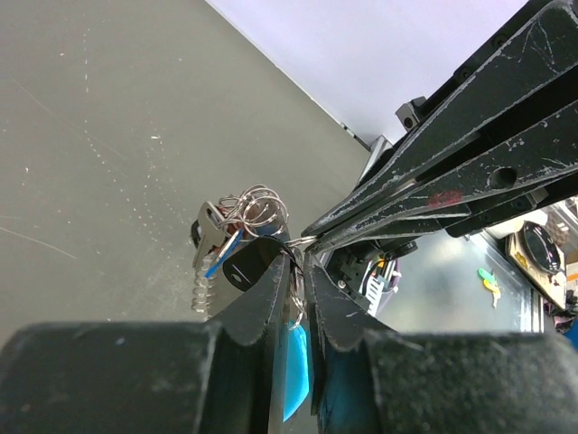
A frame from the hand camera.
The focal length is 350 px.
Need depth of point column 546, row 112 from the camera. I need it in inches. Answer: Around 4.8 inches.
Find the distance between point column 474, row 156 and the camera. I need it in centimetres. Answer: About 13.8 centimetres from the camera.
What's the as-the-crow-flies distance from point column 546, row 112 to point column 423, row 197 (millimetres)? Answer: The distance is about 50 millimetres.
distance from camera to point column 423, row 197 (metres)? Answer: Roughly 0.137 metres.
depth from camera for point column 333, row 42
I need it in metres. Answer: Looks like 0.685 metres.
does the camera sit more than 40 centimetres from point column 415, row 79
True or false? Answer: true
